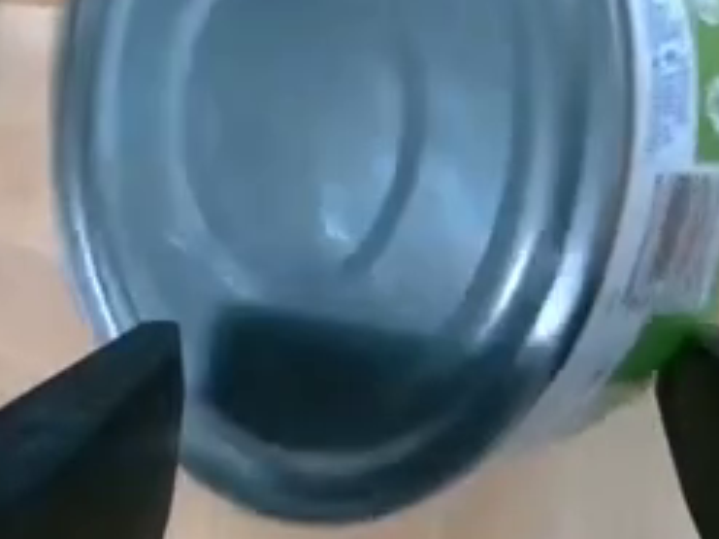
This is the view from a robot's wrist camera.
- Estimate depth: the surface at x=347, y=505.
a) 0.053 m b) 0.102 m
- b
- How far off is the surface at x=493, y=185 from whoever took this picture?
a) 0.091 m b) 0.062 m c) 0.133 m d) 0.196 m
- a
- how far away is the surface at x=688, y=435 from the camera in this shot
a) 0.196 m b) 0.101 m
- b
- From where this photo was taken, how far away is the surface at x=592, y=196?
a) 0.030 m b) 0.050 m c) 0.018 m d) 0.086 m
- d
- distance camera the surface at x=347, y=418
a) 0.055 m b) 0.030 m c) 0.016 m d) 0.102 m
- d
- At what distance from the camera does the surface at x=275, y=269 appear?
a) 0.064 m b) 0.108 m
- b
